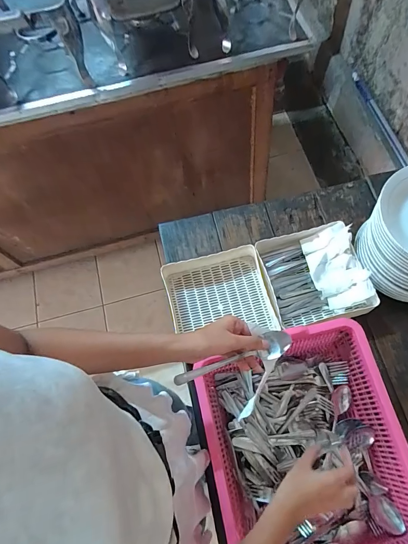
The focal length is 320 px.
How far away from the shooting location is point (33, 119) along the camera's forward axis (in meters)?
0.92

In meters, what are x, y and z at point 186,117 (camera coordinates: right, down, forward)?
(-0.042, -0.443, 0.996)

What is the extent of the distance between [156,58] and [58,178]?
460mm

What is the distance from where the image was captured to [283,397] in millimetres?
570

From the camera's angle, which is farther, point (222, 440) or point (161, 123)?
point (161, 123)

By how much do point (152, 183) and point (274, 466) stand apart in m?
0.97

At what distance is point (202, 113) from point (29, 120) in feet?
1.50

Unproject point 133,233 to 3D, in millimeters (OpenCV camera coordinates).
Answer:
(-285, -151, 1408)

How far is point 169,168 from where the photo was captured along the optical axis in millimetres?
1133

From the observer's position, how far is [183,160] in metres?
1.12

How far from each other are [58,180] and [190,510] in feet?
3.32

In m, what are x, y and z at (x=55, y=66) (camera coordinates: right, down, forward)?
(-0.376, -0.526, 0.942)

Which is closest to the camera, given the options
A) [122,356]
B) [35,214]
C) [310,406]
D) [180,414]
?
[122,356]

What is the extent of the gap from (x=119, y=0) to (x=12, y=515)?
0.94 metres

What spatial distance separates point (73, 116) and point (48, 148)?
135 millimetres

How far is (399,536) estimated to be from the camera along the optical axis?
17.33 inches

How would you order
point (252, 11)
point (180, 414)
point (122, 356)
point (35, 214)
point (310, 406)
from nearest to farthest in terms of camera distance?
point (122, 356)
point (180, 414)
point (310, 406)
point (252, 11)
point (35, 214)

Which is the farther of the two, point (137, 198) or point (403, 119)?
point (403, 119)

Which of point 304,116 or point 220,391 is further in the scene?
point 304,116

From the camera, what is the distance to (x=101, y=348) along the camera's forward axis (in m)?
0.41

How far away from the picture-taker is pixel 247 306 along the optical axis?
72.7cm

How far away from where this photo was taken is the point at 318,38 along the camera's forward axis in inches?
78.31

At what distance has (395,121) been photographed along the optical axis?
146.0 centimetres
